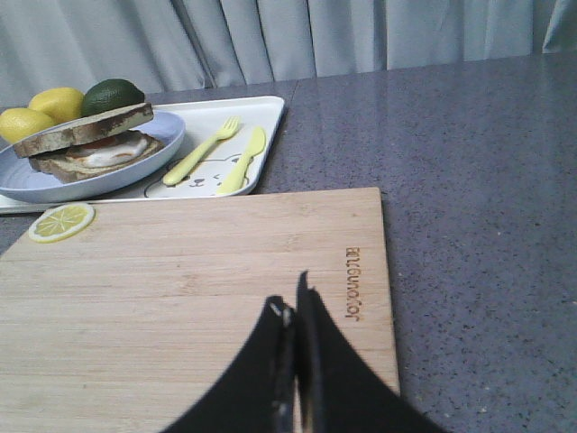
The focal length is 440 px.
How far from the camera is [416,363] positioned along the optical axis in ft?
0.865

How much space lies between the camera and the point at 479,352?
0.264 metres

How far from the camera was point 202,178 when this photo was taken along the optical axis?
489 mm

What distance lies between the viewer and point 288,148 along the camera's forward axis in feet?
1.735

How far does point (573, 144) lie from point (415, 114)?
0.176m

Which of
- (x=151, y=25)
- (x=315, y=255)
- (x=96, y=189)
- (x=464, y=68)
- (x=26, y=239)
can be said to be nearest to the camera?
(x=315, y=255)

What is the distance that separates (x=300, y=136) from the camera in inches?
21.68

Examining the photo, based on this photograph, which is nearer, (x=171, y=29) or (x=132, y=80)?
(x=171, y=29)

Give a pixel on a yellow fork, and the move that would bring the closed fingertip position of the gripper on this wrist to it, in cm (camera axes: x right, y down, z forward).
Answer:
[200,152], offset (-10.4, -9.6, 41.0)

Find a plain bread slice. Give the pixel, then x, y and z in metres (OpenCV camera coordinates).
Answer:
(86,126), at (-0.206, -0.082, 0.463)

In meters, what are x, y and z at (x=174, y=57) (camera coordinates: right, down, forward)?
(-0.186, -0.249, 0.746)

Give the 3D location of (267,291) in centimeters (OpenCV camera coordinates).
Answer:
(-1.3, 5.9, 30.8)

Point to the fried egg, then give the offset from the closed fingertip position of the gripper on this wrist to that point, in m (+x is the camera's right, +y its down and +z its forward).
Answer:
[113,152], offset (-0.188, -0.090, 0.363)

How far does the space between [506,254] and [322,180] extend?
0.187 meters

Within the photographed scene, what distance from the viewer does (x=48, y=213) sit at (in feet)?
1.429

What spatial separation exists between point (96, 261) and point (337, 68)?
1.654 feet

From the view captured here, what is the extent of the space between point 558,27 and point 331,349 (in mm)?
746

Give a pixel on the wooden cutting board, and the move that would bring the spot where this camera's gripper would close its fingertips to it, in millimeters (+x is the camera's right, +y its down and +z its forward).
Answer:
[181, 289], offset (-78, 28, 207)

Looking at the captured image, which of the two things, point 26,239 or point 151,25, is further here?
point 151,25

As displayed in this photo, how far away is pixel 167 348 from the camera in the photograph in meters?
0.280

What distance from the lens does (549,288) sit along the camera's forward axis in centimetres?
29.7
